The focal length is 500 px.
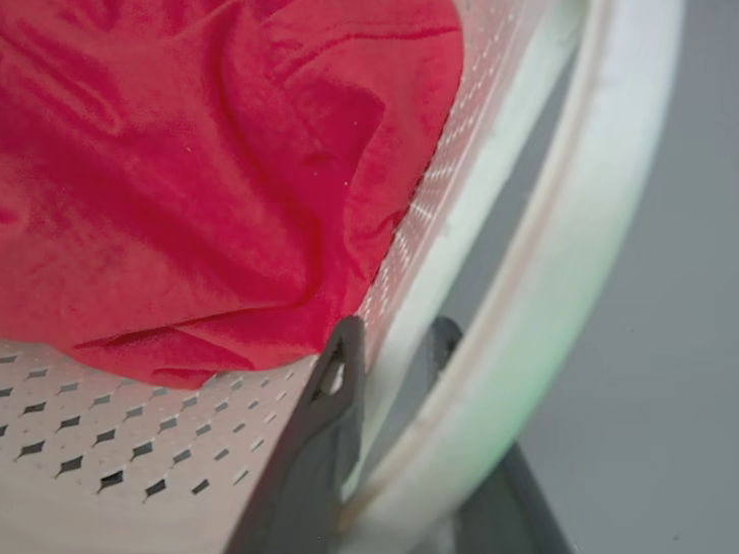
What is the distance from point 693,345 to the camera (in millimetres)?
379

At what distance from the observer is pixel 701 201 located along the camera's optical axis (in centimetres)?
39.4

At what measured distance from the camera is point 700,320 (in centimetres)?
38.2

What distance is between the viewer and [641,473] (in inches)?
14.17

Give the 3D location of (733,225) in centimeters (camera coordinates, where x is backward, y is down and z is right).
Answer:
(-39.2, -4.2, 29.3)

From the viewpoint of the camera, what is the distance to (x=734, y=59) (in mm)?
404

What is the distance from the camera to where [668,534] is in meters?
0.352

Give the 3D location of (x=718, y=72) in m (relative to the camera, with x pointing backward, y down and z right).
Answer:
(-0.403, -0.169, 0.286)

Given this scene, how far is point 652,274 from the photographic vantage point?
386 millimetres

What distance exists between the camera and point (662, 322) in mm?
381

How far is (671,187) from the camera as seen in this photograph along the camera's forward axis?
39.6 cm

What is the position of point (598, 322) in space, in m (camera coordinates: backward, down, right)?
(-0.378, 0.035, 0.176)
